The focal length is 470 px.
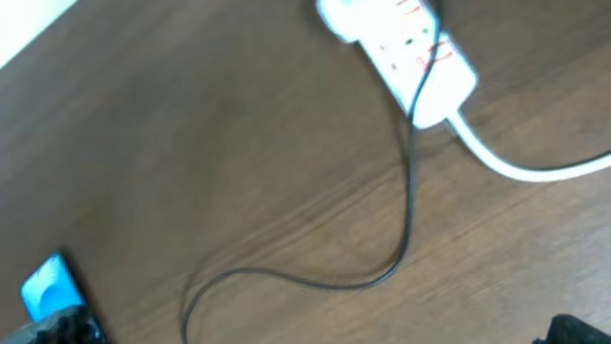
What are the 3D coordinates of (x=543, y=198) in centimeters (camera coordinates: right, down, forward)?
(20.2, 2.3, 38.9)

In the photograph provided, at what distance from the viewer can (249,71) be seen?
0.51m

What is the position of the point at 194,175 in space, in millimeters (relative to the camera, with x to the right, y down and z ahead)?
(-121, 4, 518)

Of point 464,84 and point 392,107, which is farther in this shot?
point 392,107

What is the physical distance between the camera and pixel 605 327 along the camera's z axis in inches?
14.20

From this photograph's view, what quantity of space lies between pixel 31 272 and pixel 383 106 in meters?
0.47

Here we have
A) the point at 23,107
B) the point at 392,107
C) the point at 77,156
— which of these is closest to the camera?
the point at 392,107

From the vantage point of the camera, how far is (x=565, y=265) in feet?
1.23

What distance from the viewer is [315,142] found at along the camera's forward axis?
0.47m

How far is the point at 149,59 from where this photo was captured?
1.853 ft

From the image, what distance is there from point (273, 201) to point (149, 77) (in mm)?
225

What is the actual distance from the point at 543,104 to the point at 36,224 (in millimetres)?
587

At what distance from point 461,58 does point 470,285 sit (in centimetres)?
20.0

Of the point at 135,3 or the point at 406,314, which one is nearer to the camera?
the point at 406,314

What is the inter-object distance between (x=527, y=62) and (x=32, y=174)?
0.59 m

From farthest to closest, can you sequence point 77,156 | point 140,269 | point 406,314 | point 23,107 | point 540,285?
point 23,107, point 77,156, point 140,269, point 406,314, point 540,285

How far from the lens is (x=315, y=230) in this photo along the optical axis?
1.502 ft

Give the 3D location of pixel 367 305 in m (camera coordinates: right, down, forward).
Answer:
(0.057, 0.122, 0.430)

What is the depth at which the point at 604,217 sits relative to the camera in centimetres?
37.1

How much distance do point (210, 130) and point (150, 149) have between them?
8.0cm

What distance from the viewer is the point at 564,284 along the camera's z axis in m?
0.38

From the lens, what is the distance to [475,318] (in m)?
0.40

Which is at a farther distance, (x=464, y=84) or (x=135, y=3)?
(x=135, y=3)
